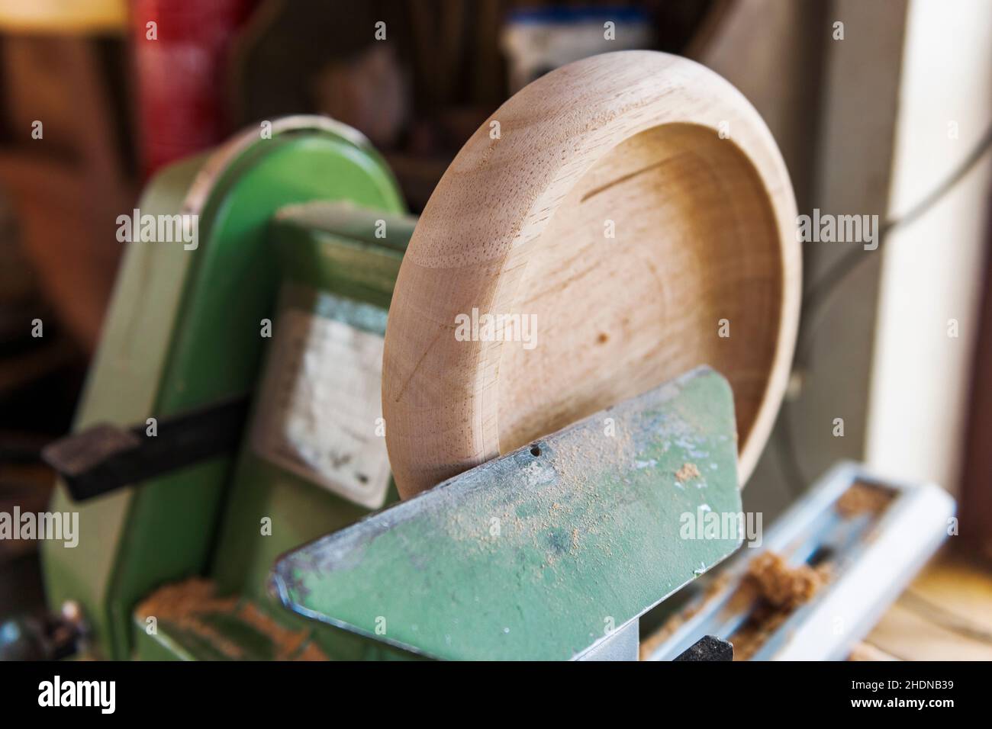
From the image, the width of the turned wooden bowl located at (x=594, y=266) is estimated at 23.7 centimeters.
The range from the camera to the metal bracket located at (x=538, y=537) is 57.7 centimeters.
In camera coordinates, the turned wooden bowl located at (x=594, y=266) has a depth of 66.3 centimeters.
